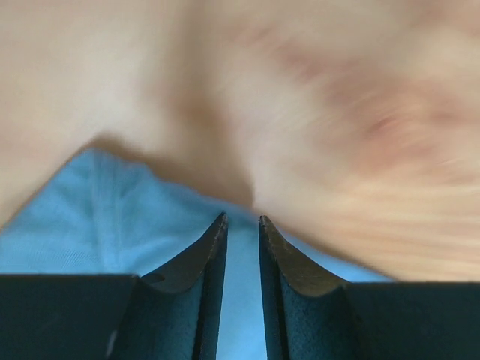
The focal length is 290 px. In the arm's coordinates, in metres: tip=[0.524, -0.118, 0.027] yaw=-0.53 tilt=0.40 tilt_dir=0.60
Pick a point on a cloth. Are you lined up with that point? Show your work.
Cloth: pixel (103, 217)
Spot straight below the gripper: (239, 211)
Error right in the image ≈ -0.067 m
Error up in the image ≈ 0.006 m (as if seen from straight overhead; perspective puts the point's pixel below the landing spot)
Image right, in the arm's axes = (cos(yaw), sin(yaw)) = (cos(-0.53), sin(-0.53)) = (0.863, -0.506)
Image up, in the arm's axes = (-sin(yaw), cos(yaw)) = (0.506, 0.863)
Move = error right · image right + error up · image up = -0.067 · (0.863, -0.506) + 0.006 · (0.506, 0.863) = (-0.055, 0.039) m
Target = tip + move = (0.524, -0.118) + (-0.055, 0.039) = (0.469, -0.079) m
Length of the move = √((-0.055)² + 0.039²) = 0.067 m
Lined up (within 0.02 m)? 0.067 ≥ 0.02, so no
